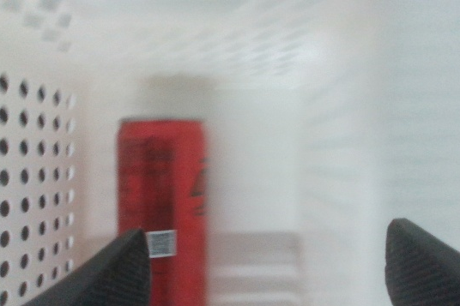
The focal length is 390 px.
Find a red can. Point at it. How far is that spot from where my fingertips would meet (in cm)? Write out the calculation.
Where the fingertips would meet: pixel (271, 255), depth ≈ 11.9 cm
Red can: pixel (161, 162), depth ≈ 21.8 cm
Ahead = object depth - fingertip depth = 21.8 - 11.9 = 9.9 cm
Right of the fingertips ≈ -5.8 cm
Down from the fingertips ≈ -2.6 cm
Straight-line distance = √(ahead² + right² + down²) = √(9.9² + (-5.8)² + (-2.6)²) = 11.8 cm
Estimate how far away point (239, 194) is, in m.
0.270
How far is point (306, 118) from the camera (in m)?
0.278
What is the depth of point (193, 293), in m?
0.223
